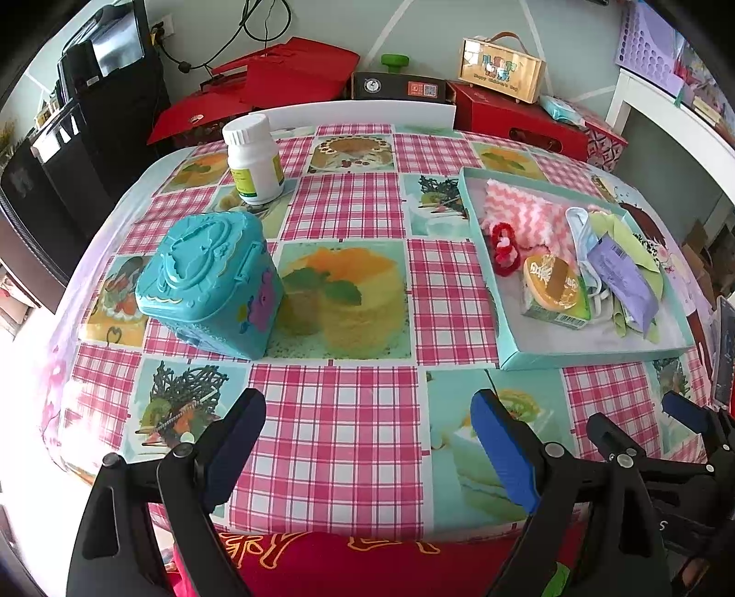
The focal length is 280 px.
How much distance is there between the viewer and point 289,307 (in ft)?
0.736

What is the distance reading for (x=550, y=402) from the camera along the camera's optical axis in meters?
0.173

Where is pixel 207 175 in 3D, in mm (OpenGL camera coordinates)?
(-245, 216, -344)

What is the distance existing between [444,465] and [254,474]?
12.3 cm

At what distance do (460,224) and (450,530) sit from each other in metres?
0.269

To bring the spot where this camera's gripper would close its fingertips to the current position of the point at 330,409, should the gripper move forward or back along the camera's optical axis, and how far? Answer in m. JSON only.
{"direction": "forward", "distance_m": 0.050}

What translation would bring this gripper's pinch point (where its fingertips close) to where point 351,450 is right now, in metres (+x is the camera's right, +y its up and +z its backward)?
(-0.009, -0.051, -0.033)

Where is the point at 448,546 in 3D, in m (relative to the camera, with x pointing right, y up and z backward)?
(0.047, -0.131, -0.115)

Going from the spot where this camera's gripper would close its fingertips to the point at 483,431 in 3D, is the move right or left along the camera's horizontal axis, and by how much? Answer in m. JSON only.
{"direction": "right", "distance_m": 0.045}

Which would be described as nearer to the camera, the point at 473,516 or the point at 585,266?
the point at 473,516

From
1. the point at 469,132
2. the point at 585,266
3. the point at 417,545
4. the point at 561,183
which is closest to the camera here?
the point at 417,545

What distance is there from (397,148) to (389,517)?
0.429 metres

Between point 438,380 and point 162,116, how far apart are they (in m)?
0.842

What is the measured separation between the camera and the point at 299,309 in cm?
22.4

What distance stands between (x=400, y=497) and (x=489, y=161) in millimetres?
430

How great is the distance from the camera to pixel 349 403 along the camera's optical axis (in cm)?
18.3

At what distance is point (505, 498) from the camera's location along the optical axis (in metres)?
0.137

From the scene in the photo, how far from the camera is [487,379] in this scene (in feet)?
0.615

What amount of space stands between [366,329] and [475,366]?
8.6 centimetres

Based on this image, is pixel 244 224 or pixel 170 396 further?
pixel 170 396

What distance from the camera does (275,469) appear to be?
156 millimetres

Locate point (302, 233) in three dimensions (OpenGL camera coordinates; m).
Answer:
(-0.063, 0.082, -0.267)

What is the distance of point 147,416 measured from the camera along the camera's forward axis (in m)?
0.172

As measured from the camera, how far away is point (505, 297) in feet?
0.721

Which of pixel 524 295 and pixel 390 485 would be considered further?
pixel 524 295

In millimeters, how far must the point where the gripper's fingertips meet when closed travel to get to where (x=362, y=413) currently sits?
57

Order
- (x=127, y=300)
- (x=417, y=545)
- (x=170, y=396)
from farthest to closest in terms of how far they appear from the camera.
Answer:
(x=127, y=300), (x=170, y=396), (x=417, y=545)
